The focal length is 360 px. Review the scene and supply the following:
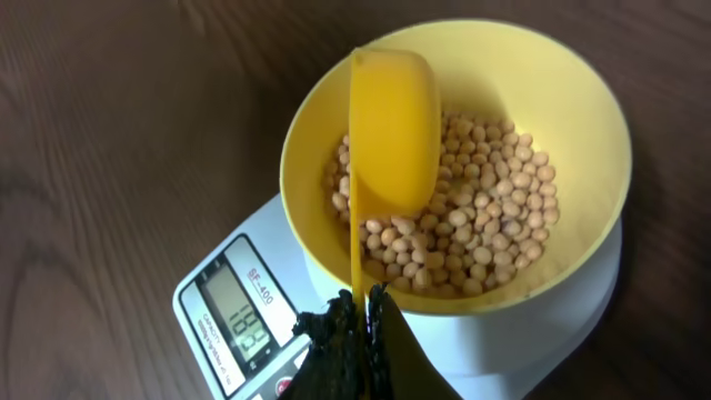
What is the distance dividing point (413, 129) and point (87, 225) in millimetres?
272

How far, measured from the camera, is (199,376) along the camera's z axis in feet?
0.656

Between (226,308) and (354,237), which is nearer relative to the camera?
(354,237)

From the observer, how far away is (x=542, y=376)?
143 millimetres

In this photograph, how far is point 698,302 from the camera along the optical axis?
0.519ft

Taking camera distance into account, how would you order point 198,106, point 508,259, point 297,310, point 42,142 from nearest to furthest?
point 508,259 < point 297,310 < point 198,106 < point 42,142

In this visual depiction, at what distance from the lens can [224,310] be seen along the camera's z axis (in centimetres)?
19.3

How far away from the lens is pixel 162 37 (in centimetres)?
34.4

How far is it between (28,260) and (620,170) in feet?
1.202

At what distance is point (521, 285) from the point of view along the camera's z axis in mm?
118

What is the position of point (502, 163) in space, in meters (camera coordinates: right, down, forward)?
(0.065, -0.015, 0.154)

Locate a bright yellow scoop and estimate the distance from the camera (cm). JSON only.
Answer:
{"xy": [389, 133], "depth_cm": 11.0}

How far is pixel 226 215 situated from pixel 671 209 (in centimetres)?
25.0

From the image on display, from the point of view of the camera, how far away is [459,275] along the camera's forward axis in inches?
5.46

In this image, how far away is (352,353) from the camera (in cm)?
7.0

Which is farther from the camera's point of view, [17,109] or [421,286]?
[17,109]

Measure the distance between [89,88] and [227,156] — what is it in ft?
0.633

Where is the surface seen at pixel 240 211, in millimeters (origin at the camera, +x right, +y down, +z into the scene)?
(-74, 9, 238)
